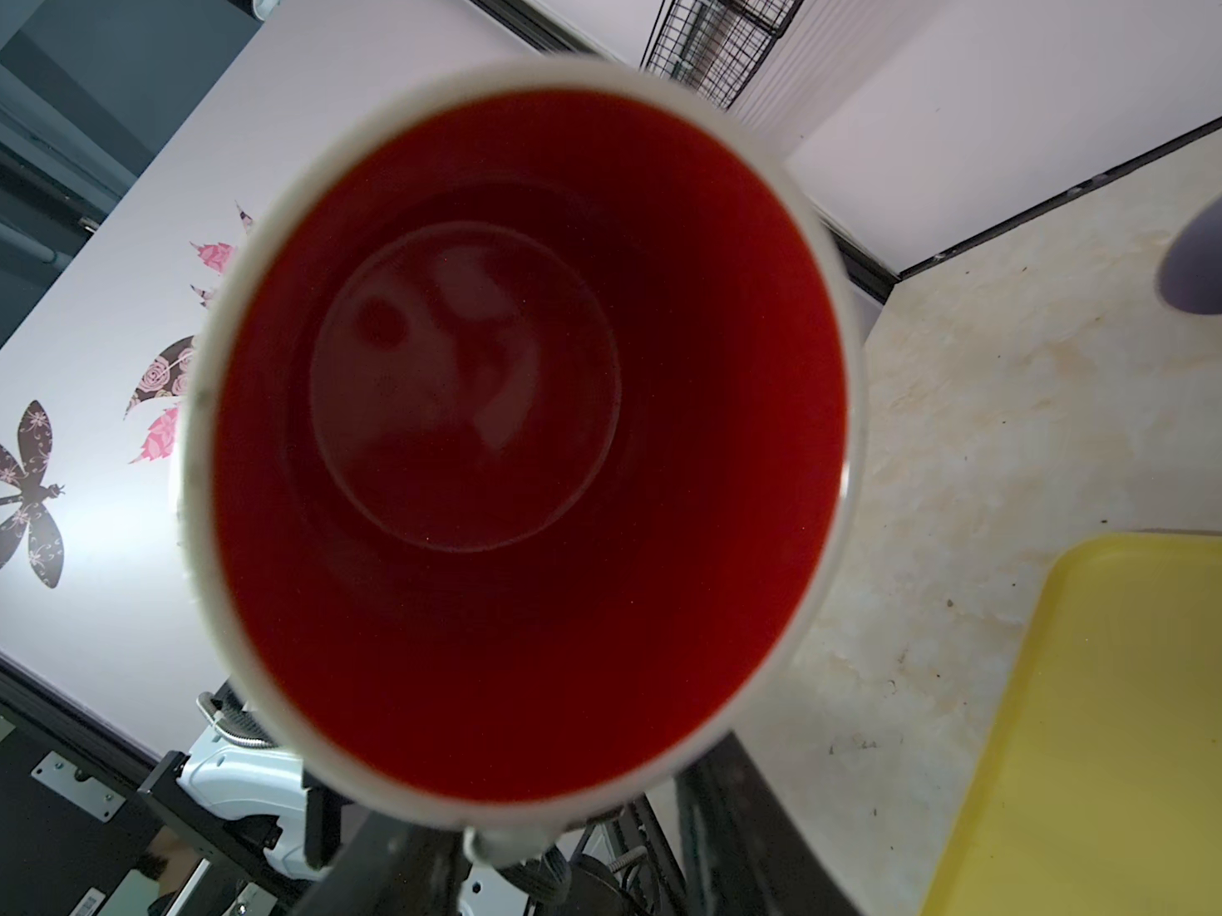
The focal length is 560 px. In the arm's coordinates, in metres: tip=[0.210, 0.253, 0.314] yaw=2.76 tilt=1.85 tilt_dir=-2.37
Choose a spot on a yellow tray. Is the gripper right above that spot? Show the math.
Yellow tray: pixel (1183, 784)
Where the gripper would land: below the picture
Offset right in the picture ≈ 0.076 m
Offset up in the picture ≈ 0.157 m
Picture right, in the arm's axes = (cos(yaw), sin(yaw)) = (cos(2.76), sin(2.76)) = (-0.928, 0.372)
Picture up, in the arm's axes = (-sin(yaw), cos(yaw)) = (-0.372, -0.928)
Move = offset right × picture right + offset up × picture up = 0.076 × (-0.928, 0.372) + 0.157 × (-0.372, -0.928) = (-0.129, -0.117) m
New position = tip + move = (0.210, 0.253) + (-0.129, -0.117) = (0.081, 0.136) m
Length of the move = √((-0.129)² + (-0.117)²) = 0.174 m
Lined up (within 0.02 m)? 0.174 ≥ 0.02, so no
